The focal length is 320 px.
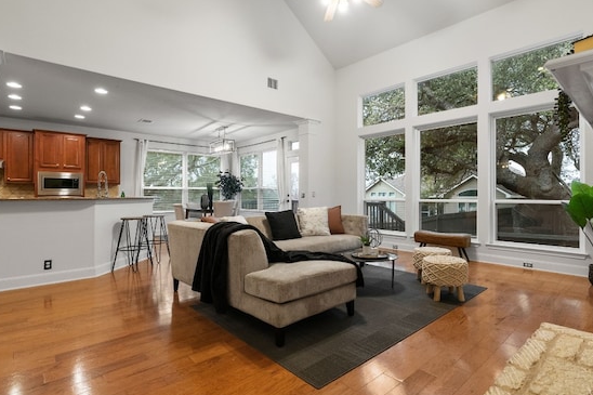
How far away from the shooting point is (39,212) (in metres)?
3.98

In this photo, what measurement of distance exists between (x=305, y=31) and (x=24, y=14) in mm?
4354

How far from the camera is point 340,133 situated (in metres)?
6.82

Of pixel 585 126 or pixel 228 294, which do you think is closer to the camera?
pixel 228 294

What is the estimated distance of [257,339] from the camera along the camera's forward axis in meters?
2.40

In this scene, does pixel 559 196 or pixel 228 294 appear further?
pixel 559 196

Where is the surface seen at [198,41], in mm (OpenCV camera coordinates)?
(-1469, -2366, 4918)

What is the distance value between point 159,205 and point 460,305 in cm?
765

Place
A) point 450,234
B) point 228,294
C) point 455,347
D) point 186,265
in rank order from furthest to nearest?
1. point 450,234
2. point 186,265
3. point 228,294
4. point 455,347

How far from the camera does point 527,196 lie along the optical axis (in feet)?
14.5

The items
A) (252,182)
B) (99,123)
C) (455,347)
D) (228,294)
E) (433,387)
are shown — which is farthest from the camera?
(252,182)

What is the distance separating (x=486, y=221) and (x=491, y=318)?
2.48m

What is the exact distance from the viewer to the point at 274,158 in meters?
8.70

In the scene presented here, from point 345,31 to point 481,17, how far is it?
7.60 ft

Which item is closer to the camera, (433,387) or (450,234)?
(433,387)

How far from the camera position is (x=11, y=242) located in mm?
3798

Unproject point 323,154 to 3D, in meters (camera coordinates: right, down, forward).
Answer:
(0.58, -0.92, 6.74)

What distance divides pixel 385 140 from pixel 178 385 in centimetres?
546

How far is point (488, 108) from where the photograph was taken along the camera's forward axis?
183 inches

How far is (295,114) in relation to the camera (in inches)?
244

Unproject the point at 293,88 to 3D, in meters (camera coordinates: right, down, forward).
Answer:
(-0.04, -2.12, 6.18)

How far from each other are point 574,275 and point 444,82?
3401mm

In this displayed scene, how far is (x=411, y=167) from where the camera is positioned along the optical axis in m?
5.63
